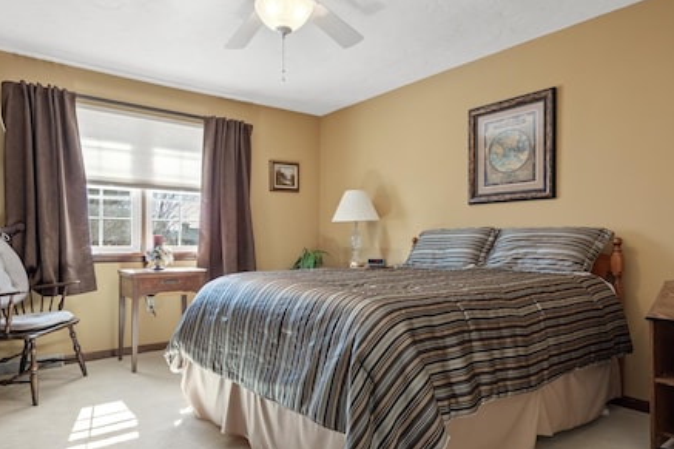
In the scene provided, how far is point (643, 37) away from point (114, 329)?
14.0ft

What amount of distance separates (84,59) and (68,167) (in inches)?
33.7

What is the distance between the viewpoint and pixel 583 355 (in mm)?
2363

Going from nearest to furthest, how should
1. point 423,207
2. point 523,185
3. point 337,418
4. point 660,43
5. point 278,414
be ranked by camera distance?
point 337,418
point 278,414
point 660,43
point 523,185
point 423,207

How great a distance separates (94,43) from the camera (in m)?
3.14

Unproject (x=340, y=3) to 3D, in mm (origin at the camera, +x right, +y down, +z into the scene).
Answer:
(4, -1332, 2806)

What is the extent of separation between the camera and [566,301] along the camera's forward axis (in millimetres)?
2386

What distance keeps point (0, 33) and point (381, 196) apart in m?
3.34

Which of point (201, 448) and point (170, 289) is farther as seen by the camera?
point (170, 289)

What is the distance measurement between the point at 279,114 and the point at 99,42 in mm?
2076

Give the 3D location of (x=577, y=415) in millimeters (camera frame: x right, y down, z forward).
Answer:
(1248, 1010, 2472)

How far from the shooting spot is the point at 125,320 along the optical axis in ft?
12.1

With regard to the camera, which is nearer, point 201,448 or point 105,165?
point 201,448

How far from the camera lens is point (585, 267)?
9.15 ft

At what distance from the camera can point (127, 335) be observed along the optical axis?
3704mm

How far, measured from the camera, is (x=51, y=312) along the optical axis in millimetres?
2979

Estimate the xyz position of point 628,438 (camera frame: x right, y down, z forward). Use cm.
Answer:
(146, 109, 240)

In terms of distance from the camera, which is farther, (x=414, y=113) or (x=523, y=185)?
(x=414, y=113)

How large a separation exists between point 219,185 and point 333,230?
1427 millimetres

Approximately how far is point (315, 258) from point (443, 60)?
7.44 feet

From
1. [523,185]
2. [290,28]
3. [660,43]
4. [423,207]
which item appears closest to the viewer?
[290,28]

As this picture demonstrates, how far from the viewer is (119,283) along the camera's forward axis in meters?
3.63

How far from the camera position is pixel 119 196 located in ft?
12.6
